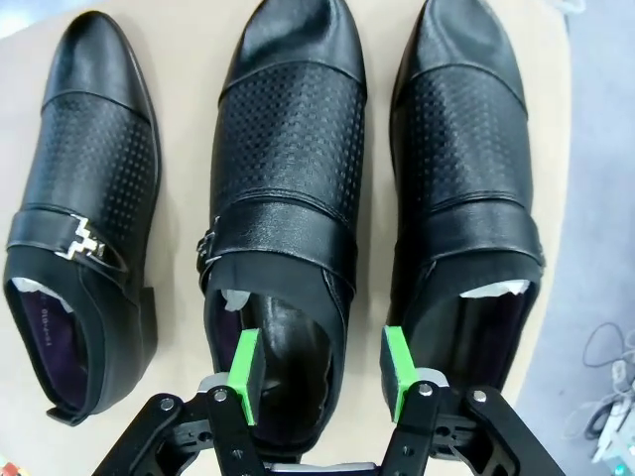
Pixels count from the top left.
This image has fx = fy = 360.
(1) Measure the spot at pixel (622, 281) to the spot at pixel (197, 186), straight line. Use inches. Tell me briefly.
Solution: Somewhere around 65.9 inches.
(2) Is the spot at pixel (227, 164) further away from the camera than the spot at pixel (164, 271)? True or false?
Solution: False.
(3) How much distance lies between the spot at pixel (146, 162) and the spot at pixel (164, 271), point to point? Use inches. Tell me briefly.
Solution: Estimated: 3.2 inches.
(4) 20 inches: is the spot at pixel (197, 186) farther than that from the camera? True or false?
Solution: False.
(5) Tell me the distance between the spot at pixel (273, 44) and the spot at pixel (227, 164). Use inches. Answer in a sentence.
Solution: They're about 2.8 inches apart.
